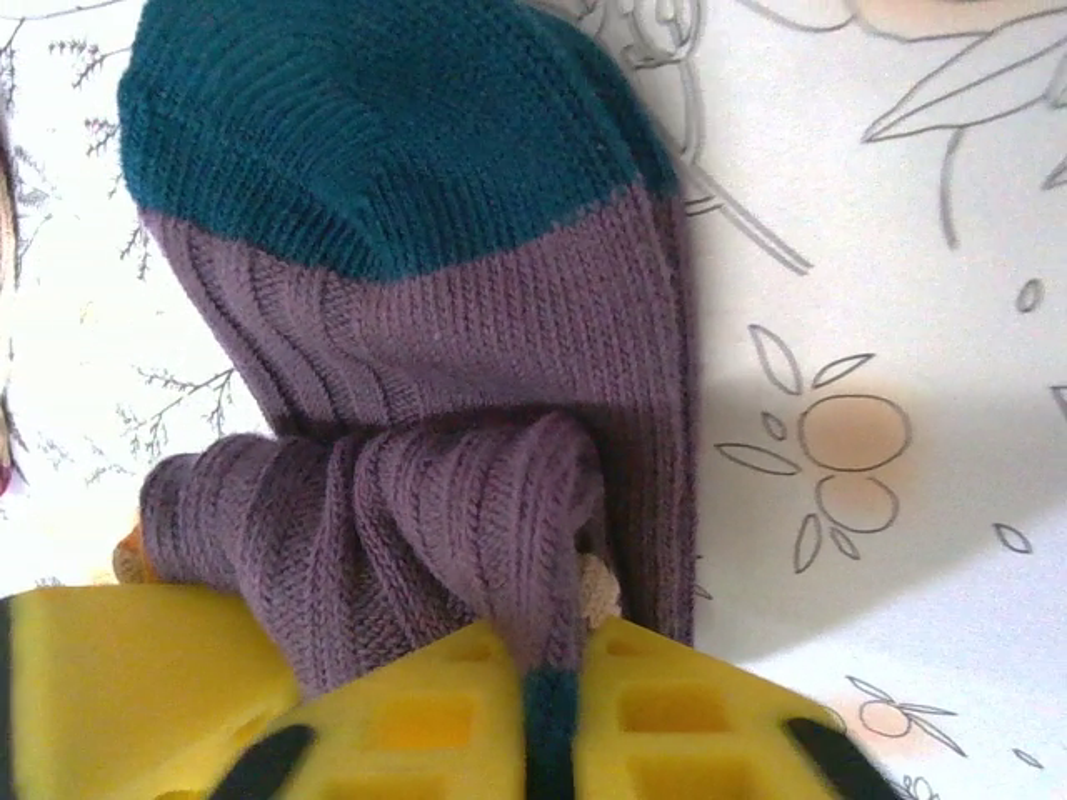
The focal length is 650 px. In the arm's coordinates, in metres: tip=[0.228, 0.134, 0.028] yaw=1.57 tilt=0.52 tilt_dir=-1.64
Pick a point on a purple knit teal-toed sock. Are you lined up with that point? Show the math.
Purple knit teal-toed sock: pixel (409, 200)
Where the gripper would land: (608, 564)
Offset right in the image ~ -0.024 m
Offset up in the image ~ 0.060 m
Image right, in the arm's axes = (cos(yaw), sin(yaw)) = (cos(1.57), sin(1.57)) = (0.001, 1.000)
Image up, in the arm's axes = (-sin(yaw), cos(yaw)) = (-1.000, 0.001)
Move = offset right * image right + offset up * image up = -0.024 * (0.001, 1.000) + 0.060 * (-1.000, 0.001) = (-0.060, -0.024) m
Goal = tip + move = (0.228, 0.134) + (-0.060, -0.024) = (0.168, 0.110) m
Distance to move = sqrt((-0.060)**2 + (-0.024)**2) = 0.065 m
Lined up (within 0.02 m)? 0.065 >= 0.02, so no
